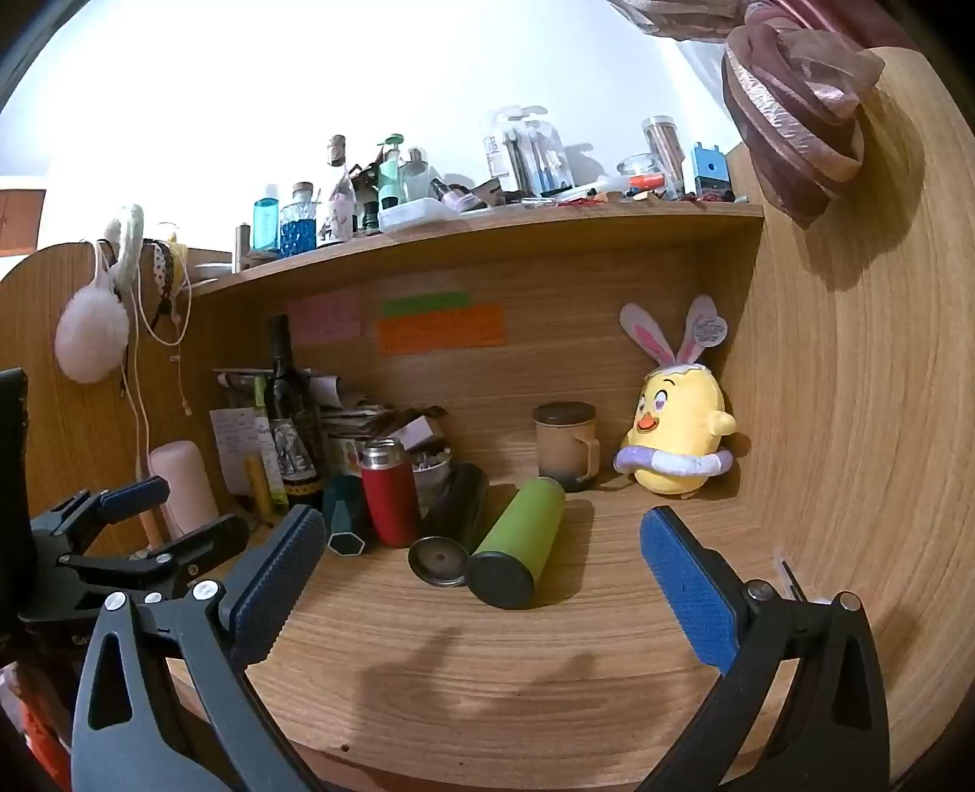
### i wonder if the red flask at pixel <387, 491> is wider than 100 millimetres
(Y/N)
N

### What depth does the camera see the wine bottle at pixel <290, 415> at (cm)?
45.6 centimetres

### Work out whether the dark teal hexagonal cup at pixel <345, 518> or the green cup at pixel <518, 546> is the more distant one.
The dark teal hexagonal cup

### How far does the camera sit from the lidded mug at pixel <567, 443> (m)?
0.509 metres

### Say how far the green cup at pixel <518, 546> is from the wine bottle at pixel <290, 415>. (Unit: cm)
33.5 centimetres

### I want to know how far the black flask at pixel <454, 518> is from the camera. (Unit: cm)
39.3 centimetres

